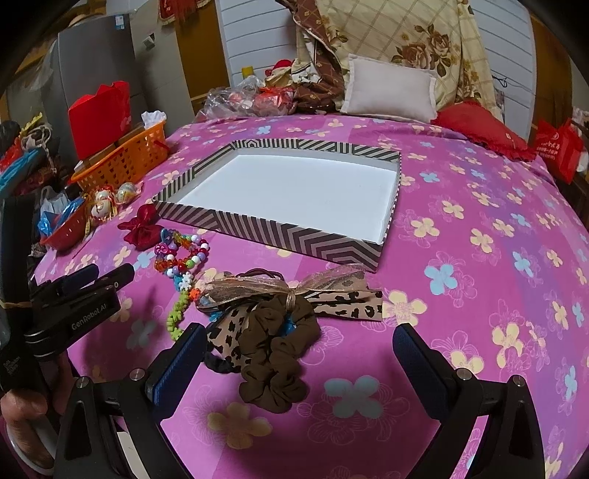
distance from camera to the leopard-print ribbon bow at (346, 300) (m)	0.167
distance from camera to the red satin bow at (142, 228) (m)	0.274
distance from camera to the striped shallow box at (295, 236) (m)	0.209
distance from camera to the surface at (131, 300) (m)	0.210
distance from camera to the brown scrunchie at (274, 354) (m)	0.141
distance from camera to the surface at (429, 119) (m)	0.656
